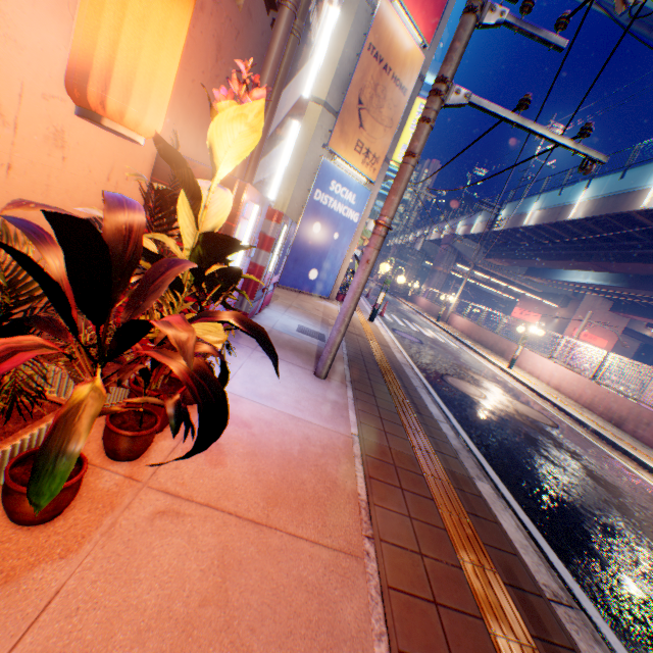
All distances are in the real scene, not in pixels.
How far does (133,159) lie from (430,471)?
4177mm

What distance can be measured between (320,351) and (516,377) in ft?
35.6

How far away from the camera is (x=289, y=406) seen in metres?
3.73

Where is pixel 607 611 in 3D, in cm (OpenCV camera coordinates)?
(250, 253, 290)

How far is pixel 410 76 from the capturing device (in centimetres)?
1120

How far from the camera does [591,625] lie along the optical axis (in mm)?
2656

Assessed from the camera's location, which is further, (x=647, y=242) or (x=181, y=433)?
(x=647, y=242)

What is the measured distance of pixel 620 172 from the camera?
18047 mm

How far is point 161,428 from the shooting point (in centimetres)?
251

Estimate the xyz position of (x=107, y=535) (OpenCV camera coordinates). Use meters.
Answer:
(-1.14, 1.09, 1.70)

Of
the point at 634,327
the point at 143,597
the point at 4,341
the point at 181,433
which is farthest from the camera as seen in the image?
the point at 634,327

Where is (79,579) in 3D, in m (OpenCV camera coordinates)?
(-1.12, 1.15, 1.48)

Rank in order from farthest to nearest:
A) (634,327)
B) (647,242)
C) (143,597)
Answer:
(634,327) > (647,242) > (143,597)

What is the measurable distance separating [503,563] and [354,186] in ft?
37.1

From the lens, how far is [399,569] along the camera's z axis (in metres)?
2.20

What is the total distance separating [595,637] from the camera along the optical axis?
2.56 meters

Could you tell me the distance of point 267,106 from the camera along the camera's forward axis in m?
4.64

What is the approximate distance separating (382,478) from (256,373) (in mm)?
1987

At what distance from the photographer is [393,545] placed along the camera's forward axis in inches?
93.7

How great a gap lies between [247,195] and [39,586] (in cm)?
305

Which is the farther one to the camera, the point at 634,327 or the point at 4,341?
the point at 634,327

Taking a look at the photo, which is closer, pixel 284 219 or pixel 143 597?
pixel 143 597

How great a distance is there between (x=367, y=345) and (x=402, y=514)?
565 cm
